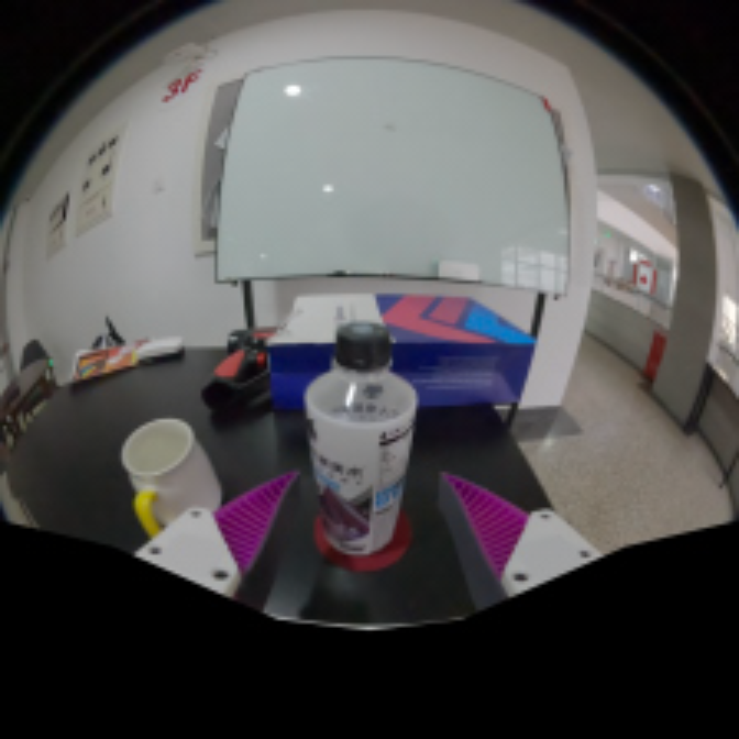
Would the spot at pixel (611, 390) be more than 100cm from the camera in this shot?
yes
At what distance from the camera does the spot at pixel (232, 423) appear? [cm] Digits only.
37.6
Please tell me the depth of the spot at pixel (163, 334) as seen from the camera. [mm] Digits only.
1359
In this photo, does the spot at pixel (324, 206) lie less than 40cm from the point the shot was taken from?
no
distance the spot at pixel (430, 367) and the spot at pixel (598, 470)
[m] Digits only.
1.629
